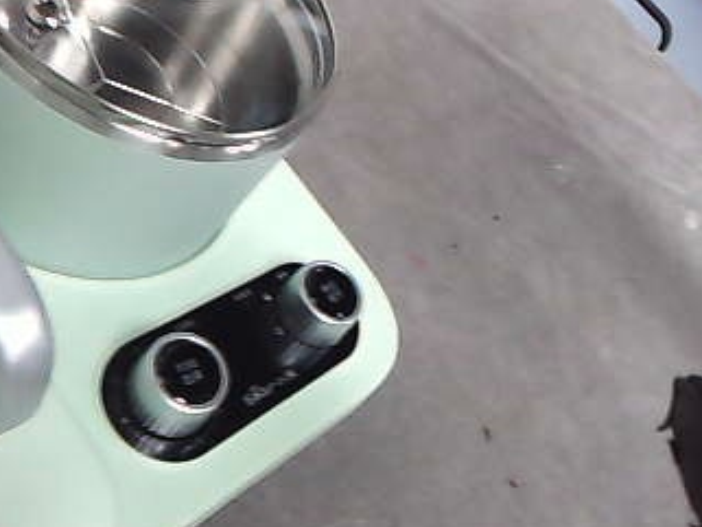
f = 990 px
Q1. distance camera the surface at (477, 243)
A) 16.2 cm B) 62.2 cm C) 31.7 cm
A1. B) 62.2 cm

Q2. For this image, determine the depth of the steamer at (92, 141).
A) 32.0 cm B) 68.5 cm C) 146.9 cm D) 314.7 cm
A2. A) 32.0 cm

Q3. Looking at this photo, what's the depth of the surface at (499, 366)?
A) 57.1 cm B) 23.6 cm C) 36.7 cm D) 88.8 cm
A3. A) 57.1 cm

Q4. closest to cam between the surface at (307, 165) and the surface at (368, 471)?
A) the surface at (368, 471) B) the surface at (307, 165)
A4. A) the surface at (368, 471)

